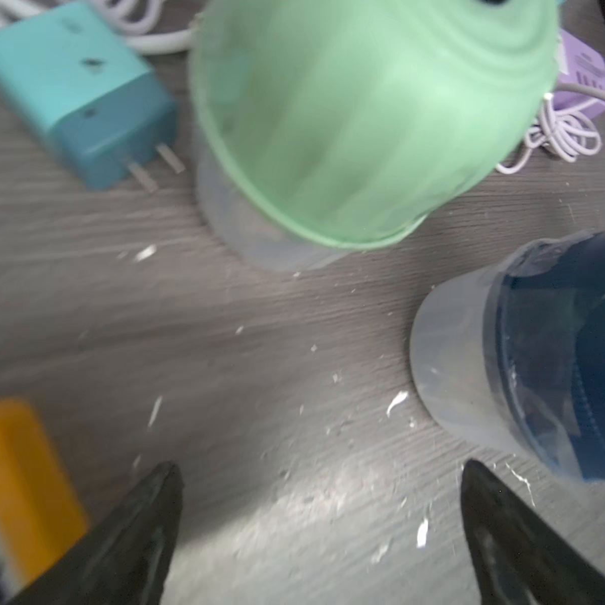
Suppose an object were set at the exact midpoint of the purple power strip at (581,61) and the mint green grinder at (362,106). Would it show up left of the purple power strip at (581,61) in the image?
yes

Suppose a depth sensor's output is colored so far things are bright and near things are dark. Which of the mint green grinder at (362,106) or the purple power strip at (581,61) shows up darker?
the mint green grinder

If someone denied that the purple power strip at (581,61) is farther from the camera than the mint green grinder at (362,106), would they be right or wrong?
wrong

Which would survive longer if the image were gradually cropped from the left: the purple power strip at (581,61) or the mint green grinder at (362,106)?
the purple power strip

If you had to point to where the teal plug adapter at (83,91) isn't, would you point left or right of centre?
right

